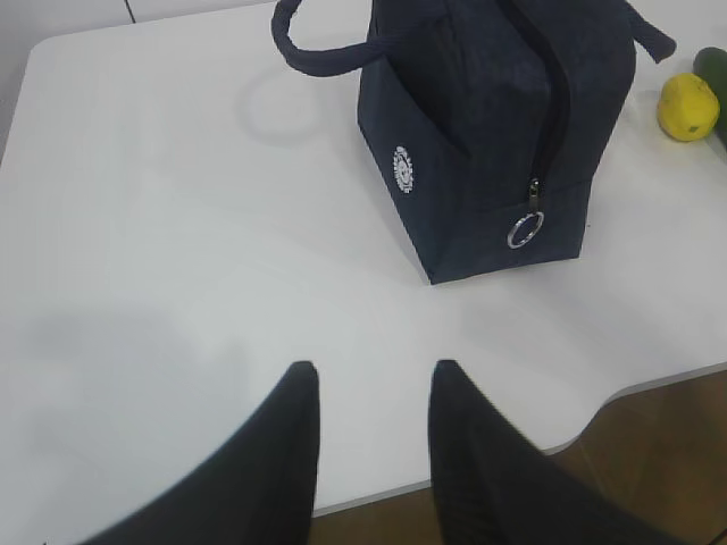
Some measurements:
Query: Determine the axial distance between the fingertips and the bag near [491, 101].
A) 37.7 centimetres
B) 122.3 centimetres
C) 67.9 centimetres
D) 20.9 centimetres
Result: D
Query: Determine the axial distance between the fingertips and the white round logo near [402, 161].
A) 14.5 centimetres
B) 30.4 centimetres
C) 133.1 centimetres
D) 63.6 centimetres
Result: B
Query: pointing at the bag near [491, 101]: required horizontal and vertical move
A) left: 6.4 centimetres / down: 4.5 centimetres
B) left: 6.4 centimetres / up: 4.5 centimetres
C) right: 6.4 centimetres / down: 4.5 centimetres
D) right: 6.4 centimetres / up: 4.5 centimetres
Result: D
Query: Within 1 centimetre, is the end effector aimed at the white round logo near [402, 161]?
A) No
B) Yes
Result: A
